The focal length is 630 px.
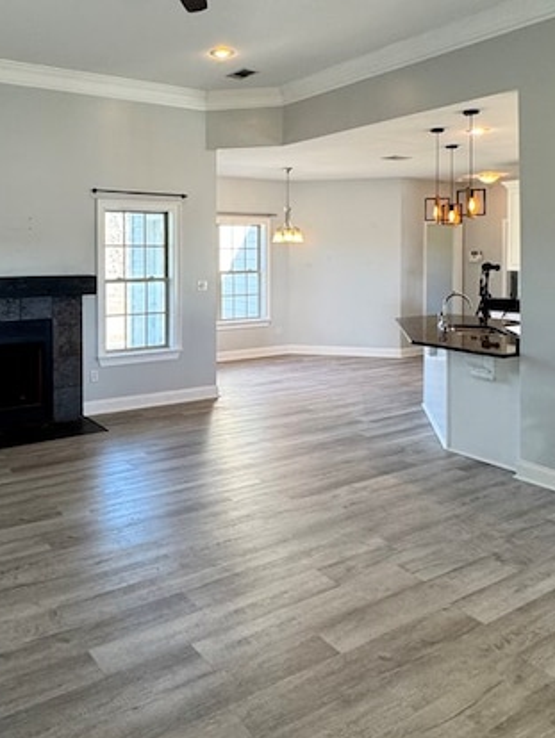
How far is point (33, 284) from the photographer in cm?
528

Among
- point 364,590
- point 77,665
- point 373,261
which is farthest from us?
point 373,261

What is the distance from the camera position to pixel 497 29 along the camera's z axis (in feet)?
14.1

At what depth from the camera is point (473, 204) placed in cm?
602

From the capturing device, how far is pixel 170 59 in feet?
16.3

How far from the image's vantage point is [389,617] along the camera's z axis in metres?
3.01

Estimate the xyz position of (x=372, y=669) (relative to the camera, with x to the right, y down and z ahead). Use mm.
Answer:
(315, 1081, 2674)

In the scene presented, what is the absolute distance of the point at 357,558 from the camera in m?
3.51

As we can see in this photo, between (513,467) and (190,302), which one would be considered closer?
(513,467)

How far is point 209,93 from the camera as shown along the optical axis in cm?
614

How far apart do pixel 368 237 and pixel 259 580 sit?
7.32m

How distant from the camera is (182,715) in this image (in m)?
2.35

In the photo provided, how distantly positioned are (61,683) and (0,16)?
407 centimetres

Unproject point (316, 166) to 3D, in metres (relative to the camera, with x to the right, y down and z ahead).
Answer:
(0.49, -2.76, 8.24)

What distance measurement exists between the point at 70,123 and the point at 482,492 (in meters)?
4.53

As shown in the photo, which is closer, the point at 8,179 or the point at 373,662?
the point at 373,662

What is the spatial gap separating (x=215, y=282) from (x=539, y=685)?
4.86m

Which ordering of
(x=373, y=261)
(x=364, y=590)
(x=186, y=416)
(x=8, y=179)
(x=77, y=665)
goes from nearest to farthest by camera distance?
(x=77, y=665) < (x=364, y=590) < (x=8, y=179) < (x=186, y=416) < (x=373, y=261)

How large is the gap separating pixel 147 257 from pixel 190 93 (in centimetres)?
176

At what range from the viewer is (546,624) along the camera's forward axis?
3.05m

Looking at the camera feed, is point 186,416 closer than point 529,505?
No

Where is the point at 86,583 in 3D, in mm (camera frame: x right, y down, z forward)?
(-936, 988, 3106)

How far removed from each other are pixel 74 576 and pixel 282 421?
127 inches
